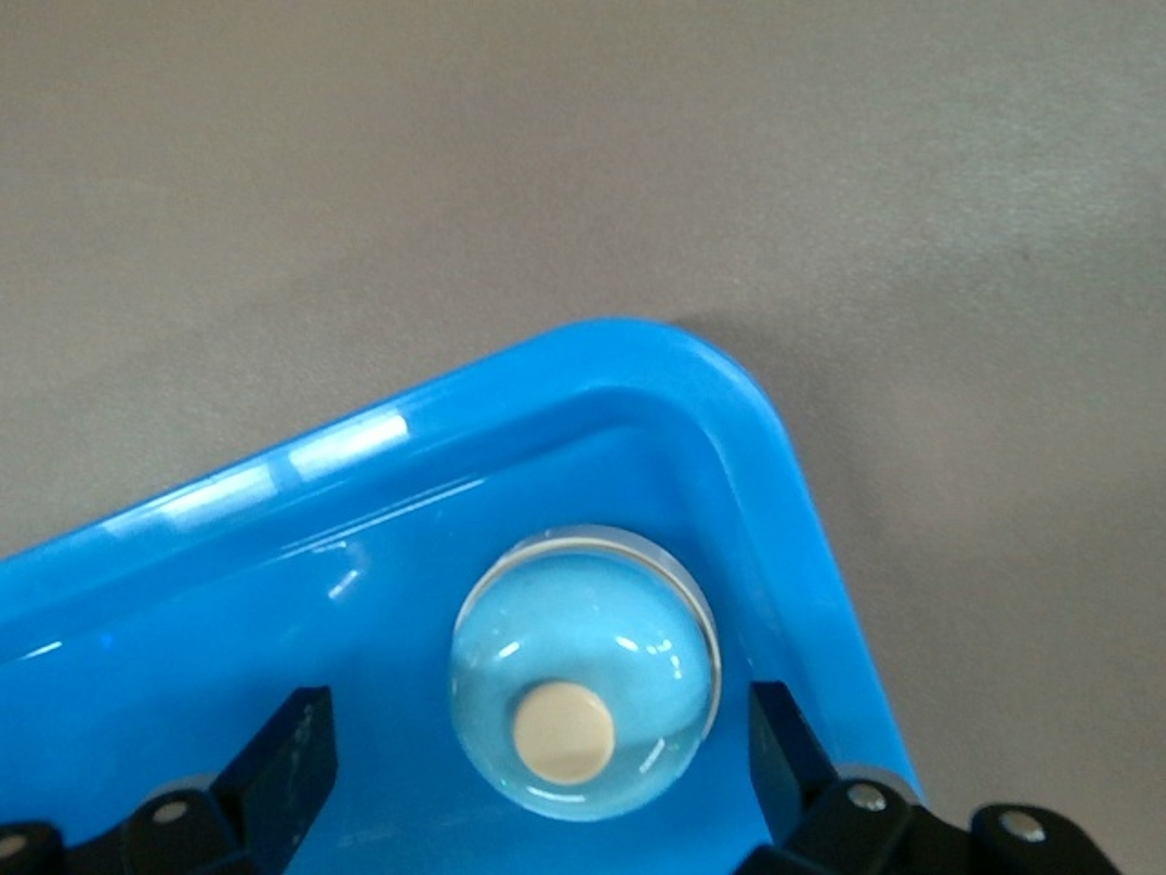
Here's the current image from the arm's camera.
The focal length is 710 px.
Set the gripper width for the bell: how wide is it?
6.0 centimeters wide.
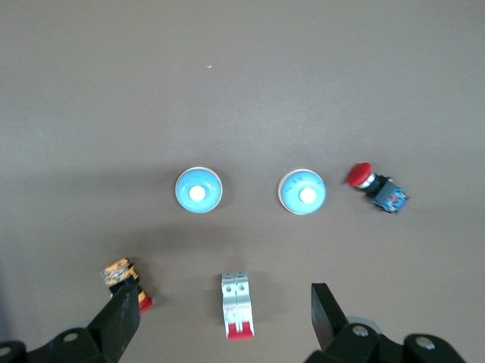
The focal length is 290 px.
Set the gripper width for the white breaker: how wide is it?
3.5 centimeters wide.
